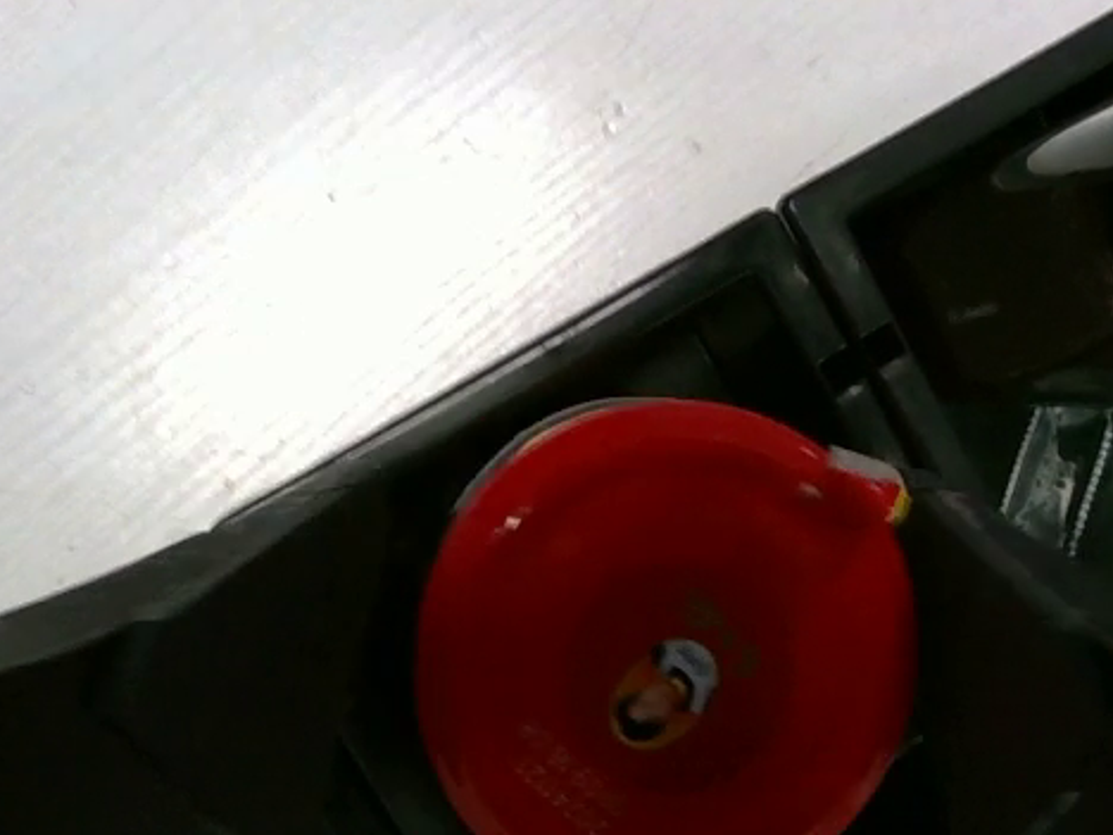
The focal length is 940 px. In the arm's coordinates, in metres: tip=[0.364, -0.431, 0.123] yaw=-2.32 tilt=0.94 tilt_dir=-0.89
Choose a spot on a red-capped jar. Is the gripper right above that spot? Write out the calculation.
Red-capped jar: pixel (667, 655)
Going straight down, the gripper lands at: (633, 487)
Offset right in the picture ≈ -0.001 m
Offset up in the picture ≈ -0.018 m
Picture right, in the arm's axes = (cos(yaw), sin(yaw)) = (cos(-2.32), sin(-2.32)) = (-0.681, -0.732)
Picture up, in the arm's axes = (-sin(yaw), cos(yaw)) = (0.732, -0.681)
Move = offset right × picture right + offset up × picture up = -0.001 × (-0.681, -0.732) + (-0.018) × (0.732, -0.681) = (-0.012, 0.013) m
Goal = tip + move = (0.364, -0.431) + (-0.012, 0.013) = (0.352, -0.418) m
Length of the move = √((-0.012)² + 0.013²) = 0.018 m
Lined up (within 0.02 m)? 0.018 < 0.02, so yes
